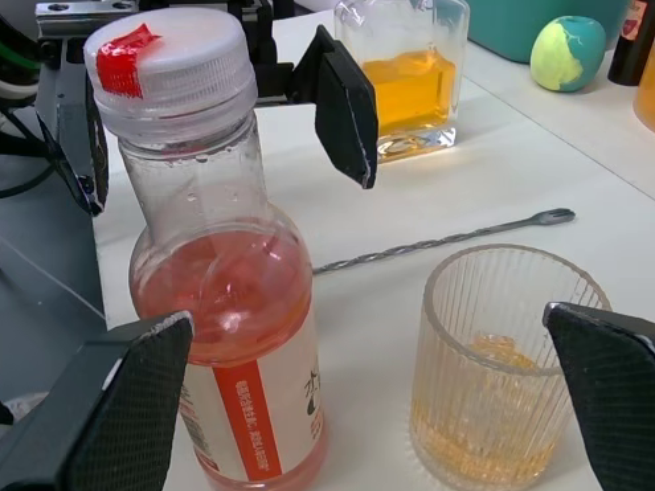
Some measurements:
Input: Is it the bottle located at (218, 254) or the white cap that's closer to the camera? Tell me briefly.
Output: The white cap, it seems.
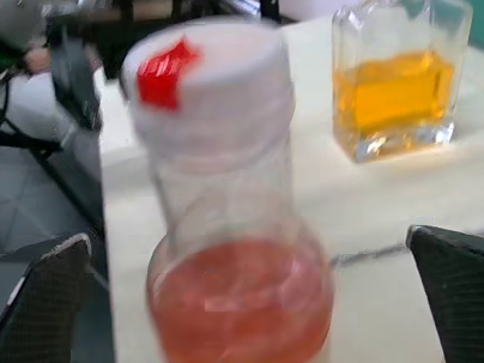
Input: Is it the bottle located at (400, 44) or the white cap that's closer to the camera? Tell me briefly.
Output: The white cap, it seems.
